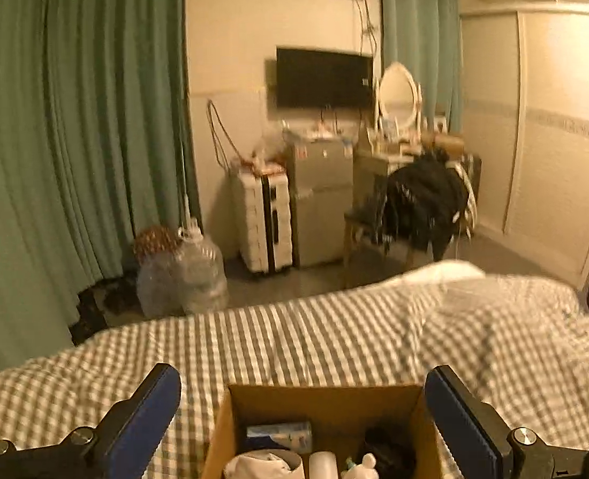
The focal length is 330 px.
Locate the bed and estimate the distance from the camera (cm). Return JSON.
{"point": [342, 333], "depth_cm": 47}
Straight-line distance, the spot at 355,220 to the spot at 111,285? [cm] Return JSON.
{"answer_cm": 156}
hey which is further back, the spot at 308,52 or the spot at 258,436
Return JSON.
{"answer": "spot at 308,52"}
